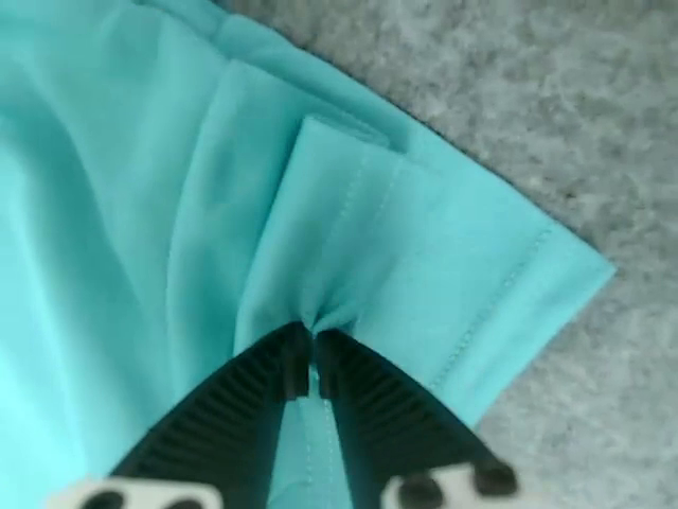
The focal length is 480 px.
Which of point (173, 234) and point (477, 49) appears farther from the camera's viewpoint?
point (173, 234)

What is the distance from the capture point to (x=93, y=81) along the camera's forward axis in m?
0.115

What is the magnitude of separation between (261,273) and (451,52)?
0.068 meters

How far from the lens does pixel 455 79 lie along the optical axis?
0.104 meters

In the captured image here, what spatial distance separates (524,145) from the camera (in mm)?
109

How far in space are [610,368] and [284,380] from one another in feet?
0.282

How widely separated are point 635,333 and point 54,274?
0.499 feet

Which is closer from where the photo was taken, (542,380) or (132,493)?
(132,493)

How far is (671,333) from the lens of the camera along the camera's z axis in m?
0.123

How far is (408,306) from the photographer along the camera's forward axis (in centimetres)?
12.0

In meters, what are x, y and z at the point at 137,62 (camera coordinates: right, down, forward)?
(-0.047, -0.045, 0.113)

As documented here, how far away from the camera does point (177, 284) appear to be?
0.421 feet

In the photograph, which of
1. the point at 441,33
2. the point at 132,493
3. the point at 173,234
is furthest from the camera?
the point at 173,234

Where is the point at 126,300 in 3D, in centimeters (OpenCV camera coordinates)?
(-5.9, 1.2, 13.3)

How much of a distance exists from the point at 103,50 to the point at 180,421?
0.282 feet

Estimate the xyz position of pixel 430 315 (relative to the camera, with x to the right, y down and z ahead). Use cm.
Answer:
(2.3, 1.5, 12.0)

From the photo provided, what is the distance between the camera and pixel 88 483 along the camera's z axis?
0.241 feet

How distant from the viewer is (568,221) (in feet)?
0.373

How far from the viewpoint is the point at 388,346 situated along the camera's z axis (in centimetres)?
12.4

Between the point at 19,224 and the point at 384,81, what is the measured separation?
0.321 ft

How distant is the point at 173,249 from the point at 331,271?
0.138 feet

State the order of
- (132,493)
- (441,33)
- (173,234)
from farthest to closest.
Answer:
(173,234) → (441,33) → (132,493)

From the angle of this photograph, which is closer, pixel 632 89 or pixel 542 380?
pixel 632 89
